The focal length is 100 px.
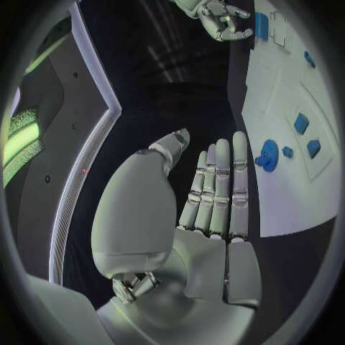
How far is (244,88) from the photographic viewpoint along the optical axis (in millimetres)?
259

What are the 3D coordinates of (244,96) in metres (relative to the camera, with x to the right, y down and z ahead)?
(0.276, -0.236, 0.270)

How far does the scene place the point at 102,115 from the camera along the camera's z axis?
1.21 meters

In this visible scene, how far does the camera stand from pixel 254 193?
24.0cm

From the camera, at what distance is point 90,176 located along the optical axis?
40.85 inches

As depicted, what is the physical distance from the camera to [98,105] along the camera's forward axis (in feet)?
3.69

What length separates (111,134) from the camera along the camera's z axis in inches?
49.91

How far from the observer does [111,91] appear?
1277 millimetres

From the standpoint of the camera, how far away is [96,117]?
1122mm

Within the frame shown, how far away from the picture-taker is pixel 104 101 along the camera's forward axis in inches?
47.18
